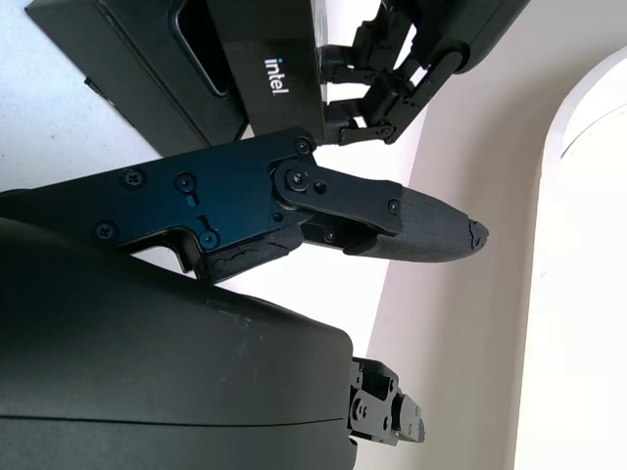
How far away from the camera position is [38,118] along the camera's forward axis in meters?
0.146

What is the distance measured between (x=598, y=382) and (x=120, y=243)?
0.652 metres

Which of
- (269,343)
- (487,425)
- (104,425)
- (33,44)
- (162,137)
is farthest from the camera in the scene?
(487,425)

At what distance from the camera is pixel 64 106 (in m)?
0.153

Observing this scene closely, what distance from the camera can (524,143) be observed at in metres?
0.690

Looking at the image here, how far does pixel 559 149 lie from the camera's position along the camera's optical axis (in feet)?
1.835

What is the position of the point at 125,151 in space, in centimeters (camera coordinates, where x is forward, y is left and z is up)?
(18.3, 9.4, 4.1)

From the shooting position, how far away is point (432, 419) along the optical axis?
54.6cm

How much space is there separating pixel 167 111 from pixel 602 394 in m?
0.635

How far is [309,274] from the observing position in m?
0.394

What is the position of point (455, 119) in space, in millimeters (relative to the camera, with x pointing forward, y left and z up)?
(759, -264, 229)

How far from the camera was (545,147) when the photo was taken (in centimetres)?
56.5

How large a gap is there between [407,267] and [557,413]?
0.955 feet

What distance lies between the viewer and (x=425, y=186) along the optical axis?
713 mm

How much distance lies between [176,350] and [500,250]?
63.8 centimetres

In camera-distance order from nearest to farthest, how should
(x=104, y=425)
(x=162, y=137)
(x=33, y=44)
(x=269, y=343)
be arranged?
(x=104, y=425) < (x=269, y=343) < (x=33, y=44) < (x=162, y=137)

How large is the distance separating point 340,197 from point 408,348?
55.3 cm

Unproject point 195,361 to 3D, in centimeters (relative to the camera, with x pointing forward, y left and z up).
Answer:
(6.3, 2.1, -2.1)

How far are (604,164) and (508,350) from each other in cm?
37.5

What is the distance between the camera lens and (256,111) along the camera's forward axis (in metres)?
0.188

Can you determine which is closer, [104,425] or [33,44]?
[104,425]

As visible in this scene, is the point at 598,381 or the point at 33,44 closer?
the point at 33,44

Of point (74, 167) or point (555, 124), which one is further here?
point (555, 124)
